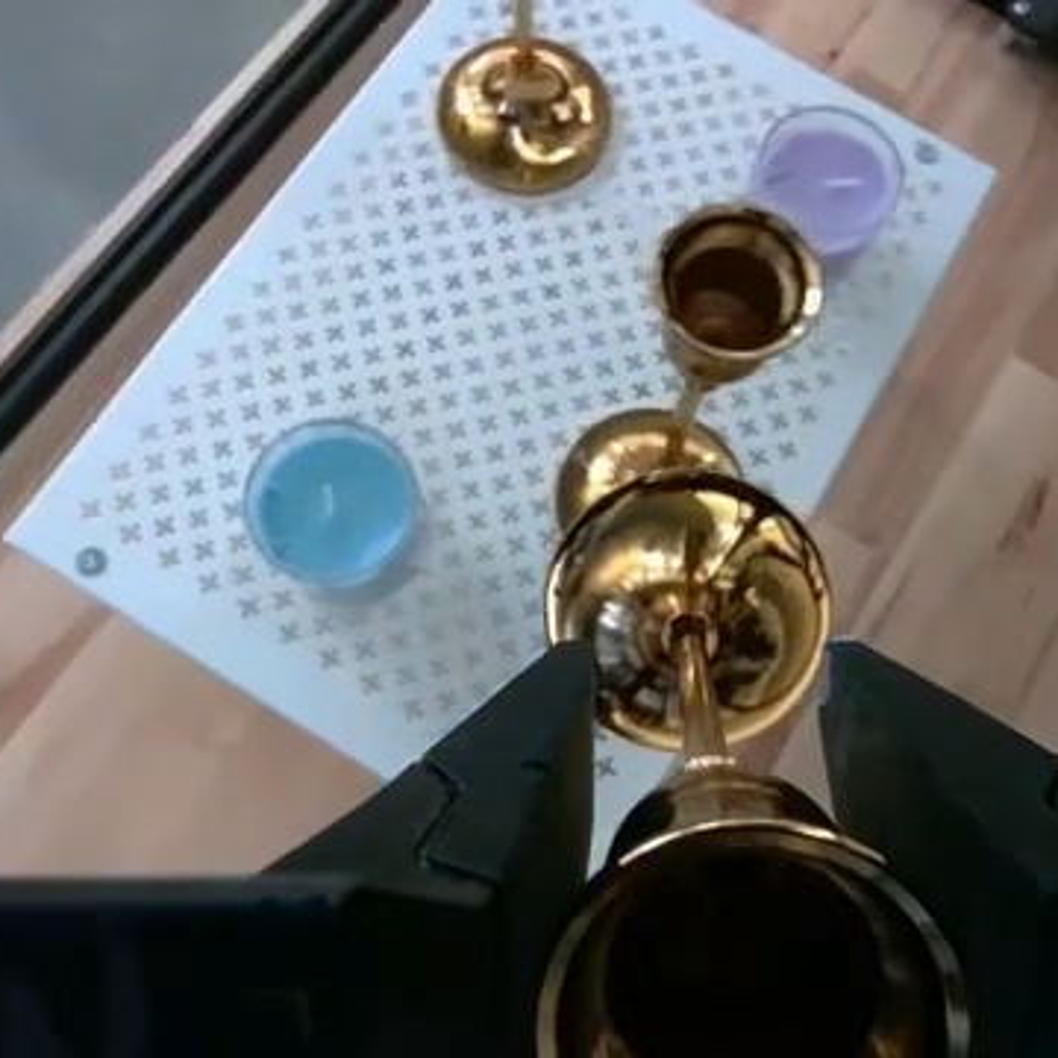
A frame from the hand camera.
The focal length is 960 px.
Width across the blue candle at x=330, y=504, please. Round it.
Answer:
0.05m.
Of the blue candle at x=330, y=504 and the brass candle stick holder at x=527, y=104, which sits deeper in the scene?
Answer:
The brass candle stick holder.
